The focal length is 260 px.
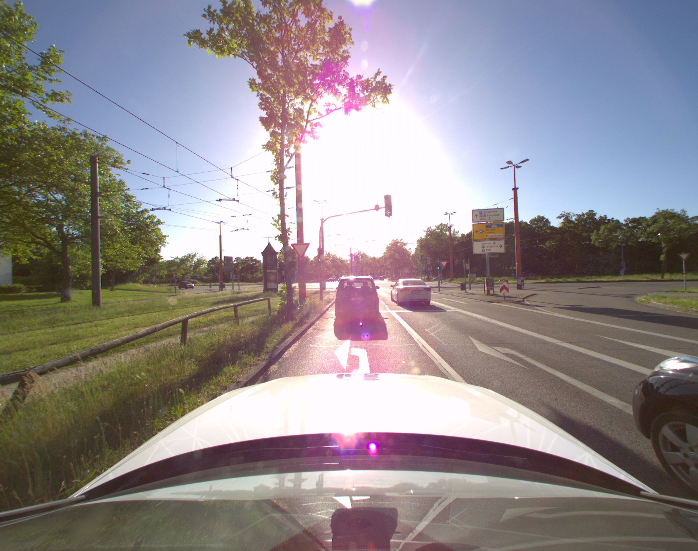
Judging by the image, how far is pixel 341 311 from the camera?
956 cm

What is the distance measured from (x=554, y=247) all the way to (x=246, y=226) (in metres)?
70.8

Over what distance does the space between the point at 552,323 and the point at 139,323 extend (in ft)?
45.4

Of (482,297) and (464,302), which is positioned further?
(482,297)

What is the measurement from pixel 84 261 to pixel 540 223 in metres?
82.4

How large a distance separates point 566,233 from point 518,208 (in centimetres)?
4589

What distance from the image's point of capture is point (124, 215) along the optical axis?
22.9 m

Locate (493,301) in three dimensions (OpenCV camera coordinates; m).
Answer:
(8.00, 1.56, 14.93)

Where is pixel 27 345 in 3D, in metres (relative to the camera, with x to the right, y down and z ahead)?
(-7.59, 1.64, 6.07)

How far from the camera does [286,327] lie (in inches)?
290

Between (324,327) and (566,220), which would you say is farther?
(566,220)

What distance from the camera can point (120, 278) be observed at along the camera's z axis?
50603mm

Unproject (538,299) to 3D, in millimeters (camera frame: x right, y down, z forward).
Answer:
(10656, 1477, 15078)

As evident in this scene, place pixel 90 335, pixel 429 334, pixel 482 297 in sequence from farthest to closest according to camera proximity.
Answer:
pixel 482 297 > pixel 90 335 > pixel 429 334

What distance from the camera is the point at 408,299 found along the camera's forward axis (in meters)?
13.4

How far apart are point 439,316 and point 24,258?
128 ft

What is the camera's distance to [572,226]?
191ft

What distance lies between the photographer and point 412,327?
789cm

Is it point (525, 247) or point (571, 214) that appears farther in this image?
point (571, 214)

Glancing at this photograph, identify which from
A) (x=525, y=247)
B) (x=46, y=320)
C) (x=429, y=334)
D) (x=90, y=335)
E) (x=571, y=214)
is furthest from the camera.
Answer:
(x=571, y=214)

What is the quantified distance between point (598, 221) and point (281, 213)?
7018 centimetres

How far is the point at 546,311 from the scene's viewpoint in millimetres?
10561

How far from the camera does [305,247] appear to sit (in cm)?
1159
